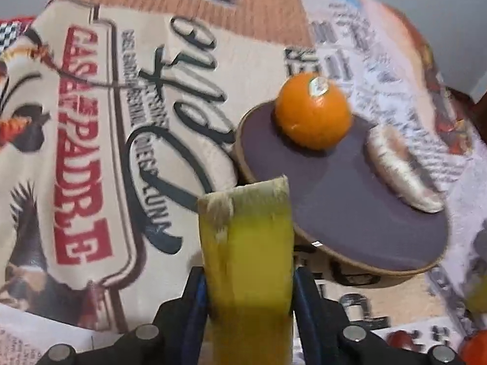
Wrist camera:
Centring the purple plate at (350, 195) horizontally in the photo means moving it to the left.
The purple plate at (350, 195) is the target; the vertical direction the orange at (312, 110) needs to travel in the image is down.
